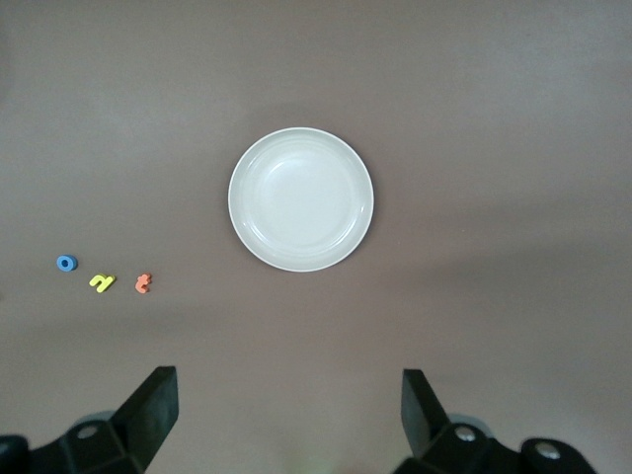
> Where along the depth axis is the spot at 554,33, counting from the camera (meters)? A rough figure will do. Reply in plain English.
The distance between the lens and the spot at 554,33 is 0.48 meters.
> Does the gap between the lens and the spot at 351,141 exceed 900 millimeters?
No.
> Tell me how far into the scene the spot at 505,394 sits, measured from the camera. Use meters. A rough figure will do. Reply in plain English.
The spot at 505,394 appears at a camera distance of 0.60 meters.
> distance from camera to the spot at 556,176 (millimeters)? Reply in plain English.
Measured from the camera, the spot at 556,176 is 524 millimeters away.
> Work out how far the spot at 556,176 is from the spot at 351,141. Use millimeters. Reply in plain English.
The 3D distance between the spot at 556,176 and the spot at 351,141 comes to 288 millimeters.
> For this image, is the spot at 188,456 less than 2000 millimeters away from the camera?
Yes.
